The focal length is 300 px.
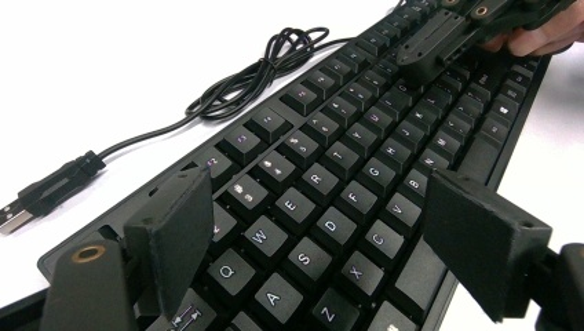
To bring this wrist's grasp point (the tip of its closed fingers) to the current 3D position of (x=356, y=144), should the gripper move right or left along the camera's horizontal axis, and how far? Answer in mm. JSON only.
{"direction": "right", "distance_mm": 24}

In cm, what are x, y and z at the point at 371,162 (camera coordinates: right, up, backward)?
(4.0, 0.2, -15.1)

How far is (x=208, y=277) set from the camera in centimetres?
10.9

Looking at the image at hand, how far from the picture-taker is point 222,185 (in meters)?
0.135

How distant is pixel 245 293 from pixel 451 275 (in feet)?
0.285

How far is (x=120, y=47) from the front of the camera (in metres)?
0.210

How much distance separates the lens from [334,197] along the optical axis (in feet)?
0.459

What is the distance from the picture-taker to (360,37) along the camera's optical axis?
0.732ft

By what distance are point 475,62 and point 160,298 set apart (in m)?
0.256

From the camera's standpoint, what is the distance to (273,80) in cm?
21.0

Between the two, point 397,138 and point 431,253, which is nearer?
point 431,253

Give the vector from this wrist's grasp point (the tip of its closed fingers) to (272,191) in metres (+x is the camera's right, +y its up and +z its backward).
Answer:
(-0.019, -0.004, -0.024)

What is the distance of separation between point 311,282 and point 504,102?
18.3 centimetres

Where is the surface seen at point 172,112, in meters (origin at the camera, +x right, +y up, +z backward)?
(-0.072, 0.032, -0.180)

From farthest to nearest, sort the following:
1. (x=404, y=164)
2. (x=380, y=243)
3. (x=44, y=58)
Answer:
(x=44, y=58) → (x=404, y=164) → (x=380, y=243)

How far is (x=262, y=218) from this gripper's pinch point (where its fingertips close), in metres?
0.028

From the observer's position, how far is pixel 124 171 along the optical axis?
5.98 inches

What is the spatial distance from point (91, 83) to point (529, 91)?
0.304 meters

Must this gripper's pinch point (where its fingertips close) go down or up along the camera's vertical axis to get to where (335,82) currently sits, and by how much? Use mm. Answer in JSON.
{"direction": "up", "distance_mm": 58}

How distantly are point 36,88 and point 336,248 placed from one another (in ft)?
0.643

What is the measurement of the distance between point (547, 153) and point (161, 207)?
0.245 metres

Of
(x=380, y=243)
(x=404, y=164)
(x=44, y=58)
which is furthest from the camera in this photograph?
(x=44, y=58)

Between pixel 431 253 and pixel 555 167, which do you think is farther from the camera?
pixel 555 167

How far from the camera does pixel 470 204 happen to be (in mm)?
72

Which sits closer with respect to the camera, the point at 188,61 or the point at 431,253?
the point at 431,253

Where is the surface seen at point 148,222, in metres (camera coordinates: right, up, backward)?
(-0.031, -0.012, -0.064)

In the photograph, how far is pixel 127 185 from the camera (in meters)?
0.147
